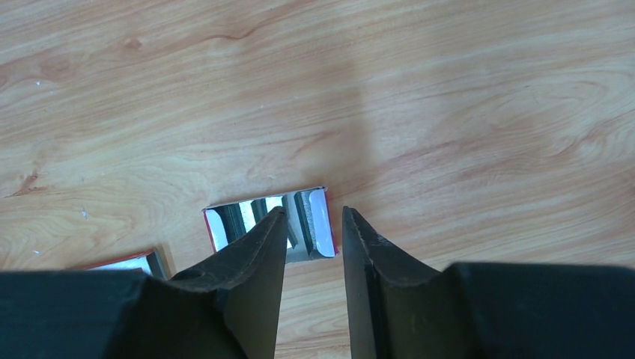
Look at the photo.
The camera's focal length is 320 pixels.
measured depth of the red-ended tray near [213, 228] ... 17.6 centimetres
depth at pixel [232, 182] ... 18.2 centimetres
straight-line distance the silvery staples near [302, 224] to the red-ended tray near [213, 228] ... 4.9 centimetres
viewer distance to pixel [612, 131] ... 15.6 centimetres
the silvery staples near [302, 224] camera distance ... 17.3 centimetres
